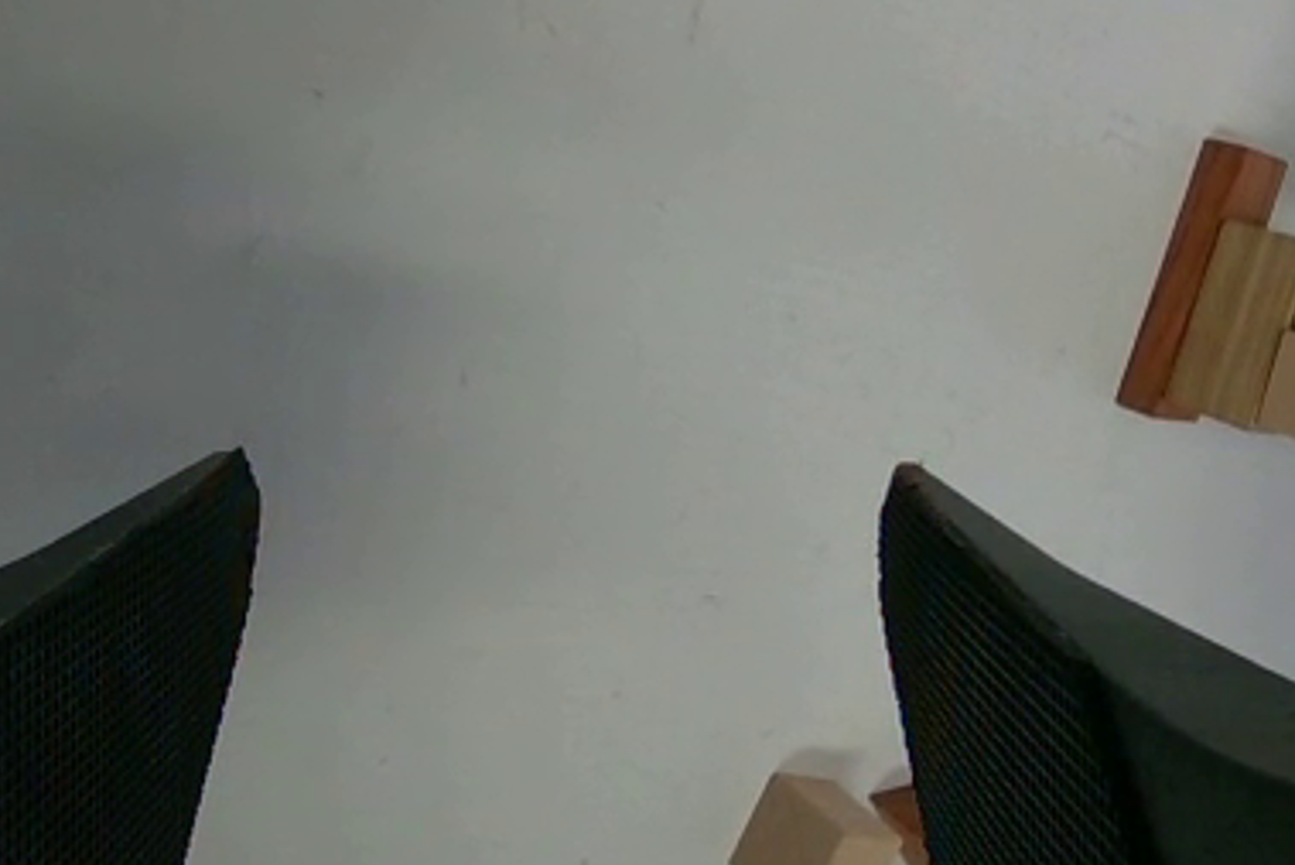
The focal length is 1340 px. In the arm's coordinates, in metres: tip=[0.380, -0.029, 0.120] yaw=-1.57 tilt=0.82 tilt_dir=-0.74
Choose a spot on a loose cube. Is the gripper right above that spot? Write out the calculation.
Loose cube: at (818, 846)
Spot straight below the gripper: (206, 257)
Error right in the image ≈ 0.150 m
Error up in the image ≈ -0.185 m
Image right, in the arm's axes = (cos(yaw), sin(yaw)) = (cos(-1.57), sin(-1.57)) = (0.001, -1.000)
Image up, in the arm's axes = (-sin(yaw), cos(yaw)) = (1.000, 0.001)
Move = error right × image right + error up × image up = 0.150 × (0.001, -1.000) + (-0.185) × (1.000, 0.001) = (-0.185, -0.150) m
Goal = tip + move = (0.380, -0.029) + (-0.185, -0.150) = (0.195, -0.179) m
Length of the move = √((-0.185)² + (-0.150)²) = 0.238 m
Lined up (within 0.02 m)? 0.238 ≥ 0.02, so no
